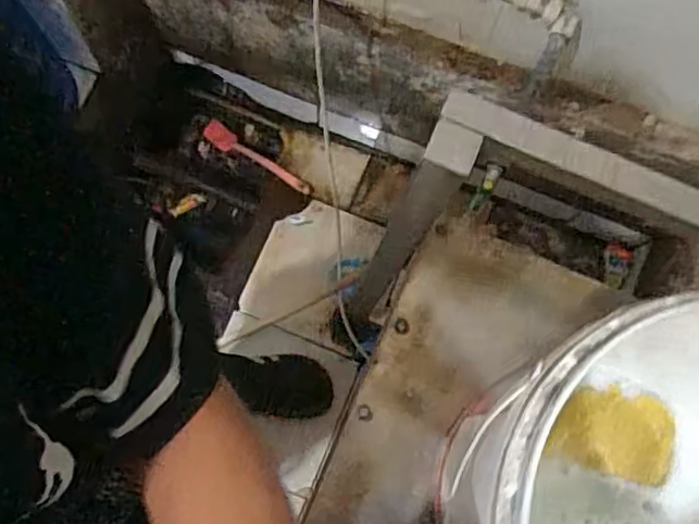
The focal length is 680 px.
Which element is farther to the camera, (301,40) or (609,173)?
(301,40)

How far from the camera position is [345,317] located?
1.40 metres

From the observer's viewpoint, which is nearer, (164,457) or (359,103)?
(164,457)

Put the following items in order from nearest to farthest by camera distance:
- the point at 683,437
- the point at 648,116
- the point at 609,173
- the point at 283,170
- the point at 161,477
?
the point at 161,477
the point at 609,173
the point at 683,437
the point at 648,116
the point at 283,170

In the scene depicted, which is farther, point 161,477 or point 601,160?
point 601,160

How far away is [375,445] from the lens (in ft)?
2.27

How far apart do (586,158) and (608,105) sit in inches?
23.71

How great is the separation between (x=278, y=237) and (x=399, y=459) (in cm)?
83.6

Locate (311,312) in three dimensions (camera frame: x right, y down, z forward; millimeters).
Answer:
(-80, 105, 1410)

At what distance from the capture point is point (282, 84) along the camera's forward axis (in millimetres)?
1399

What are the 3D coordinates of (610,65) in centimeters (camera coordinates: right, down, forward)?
(39.7, -29.9, 105.1)

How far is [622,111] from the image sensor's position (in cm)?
109.5

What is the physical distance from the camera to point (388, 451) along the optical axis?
68.7cm

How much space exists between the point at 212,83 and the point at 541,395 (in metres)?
1.28

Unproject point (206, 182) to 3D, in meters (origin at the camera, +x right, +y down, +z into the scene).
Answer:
(-0.355, -0.197, 1.665)

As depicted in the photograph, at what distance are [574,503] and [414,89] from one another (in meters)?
0.79

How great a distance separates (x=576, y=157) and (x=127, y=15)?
1.11 meters

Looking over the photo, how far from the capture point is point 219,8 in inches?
46.31

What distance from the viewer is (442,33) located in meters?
1.11

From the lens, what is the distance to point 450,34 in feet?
3.62

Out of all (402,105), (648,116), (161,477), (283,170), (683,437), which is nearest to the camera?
(161,477)

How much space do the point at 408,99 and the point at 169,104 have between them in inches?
25.68

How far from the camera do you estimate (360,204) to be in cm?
156.1
